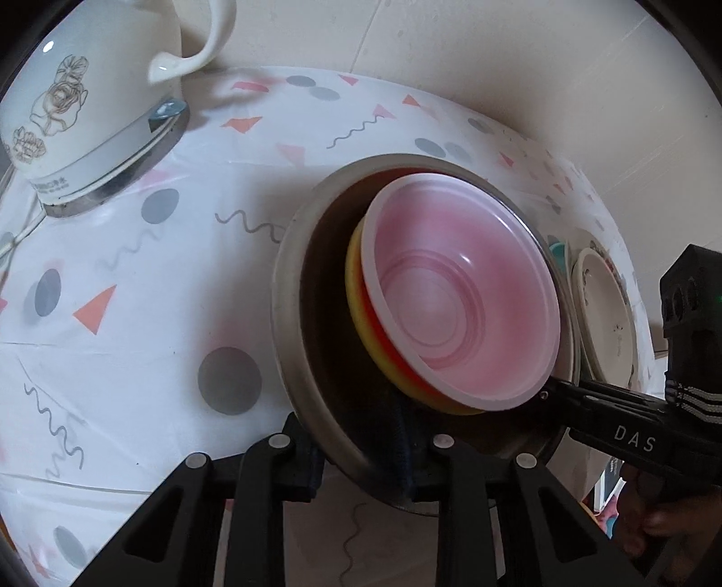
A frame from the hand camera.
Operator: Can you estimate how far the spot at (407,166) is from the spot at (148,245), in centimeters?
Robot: 15.0 cm
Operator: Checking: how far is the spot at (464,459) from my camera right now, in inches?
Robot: 2.6 in
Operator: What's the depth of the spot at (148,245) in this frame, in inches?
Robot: 4.7 in
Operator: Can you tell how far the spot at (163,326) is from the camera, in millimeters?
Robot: 113 mm
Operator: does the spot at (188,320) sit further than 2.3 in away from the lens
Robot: yes
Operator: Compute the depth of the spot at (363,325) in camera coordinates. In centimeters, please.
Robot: 9.5 cm
